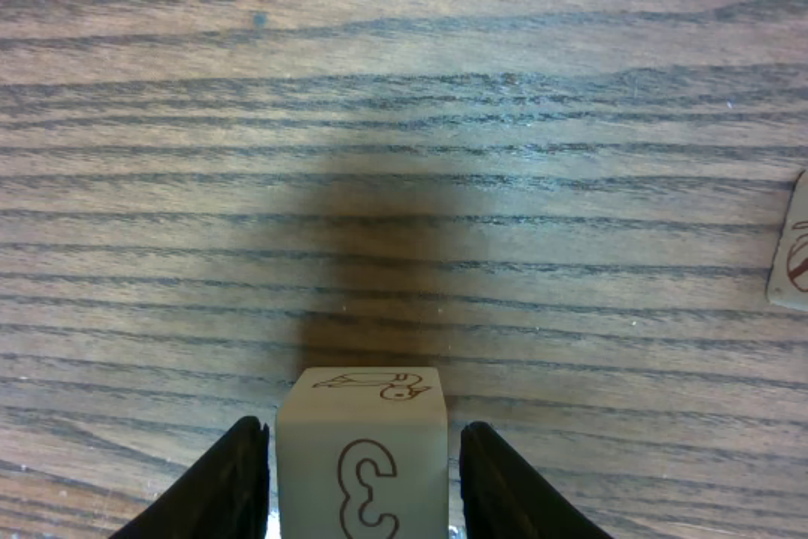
In the wrist view, how should the gripper be shifted to sit in line with the small pale wooden cube at pixel 356,434 (inches)? Digits only. Use signs: + is right and up. -> -0.1, +0.5
